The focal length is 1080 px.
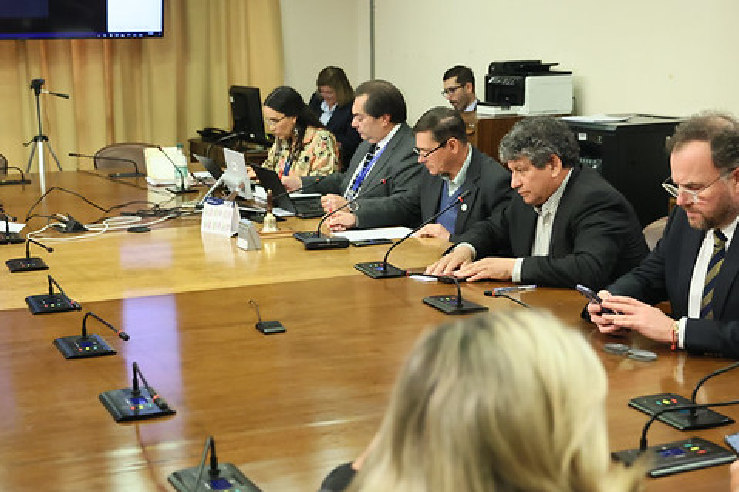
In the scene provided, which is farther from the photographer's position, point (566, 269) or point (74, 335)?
point (566, 269)

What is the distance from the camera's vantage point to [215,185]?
15.8ft

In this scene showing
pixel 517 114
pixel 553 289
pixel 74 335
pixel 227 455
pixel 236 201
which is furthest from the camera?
pixel 517 114

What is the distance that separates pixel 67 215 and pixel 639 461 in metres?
3.90

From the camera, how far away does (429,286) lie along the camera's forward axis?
344 centimetres

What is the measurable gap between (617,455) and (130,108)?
22.2 feet

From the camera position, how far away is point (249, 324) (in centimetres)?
298

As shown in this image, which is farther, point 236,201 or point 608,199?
point 236,201

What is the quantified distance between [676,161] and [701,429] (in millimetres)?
985

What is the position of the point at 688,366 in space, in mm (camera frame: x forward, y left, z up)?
(2562, -745, -281)

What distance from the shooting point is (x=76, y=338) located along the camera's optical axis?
2.80m

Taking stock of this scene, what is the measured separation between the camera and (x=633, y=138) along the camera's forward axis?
5.30 meters

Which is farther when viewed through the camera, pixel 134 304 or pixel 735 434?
pixel 134 304

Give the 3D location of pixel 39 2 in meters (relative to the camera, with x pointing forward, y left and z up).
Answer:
(7.33, 2.26, 1.67)

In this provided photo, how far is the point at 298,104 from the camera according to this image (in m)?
6.00

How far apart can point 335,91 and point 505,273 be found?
4.24 m

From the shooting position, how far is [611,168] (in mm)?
5310

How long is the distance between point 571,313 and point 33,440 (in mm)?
1580

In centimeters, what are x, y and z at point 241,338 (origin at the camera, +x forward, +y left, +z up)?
(284, 34, -24)

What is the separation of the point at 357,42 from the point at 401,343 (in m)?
6.30

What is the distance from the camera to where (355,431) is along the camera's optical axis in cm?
217

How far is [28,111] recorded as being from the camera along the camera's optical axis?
784cm

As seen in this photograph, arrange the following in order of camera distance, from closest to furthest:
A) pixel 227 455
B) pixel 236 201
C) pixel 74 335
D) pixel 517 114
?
1. pixel 227 455
2. pixel 74 335
3. pixel 236 201
4. pixel 517 114
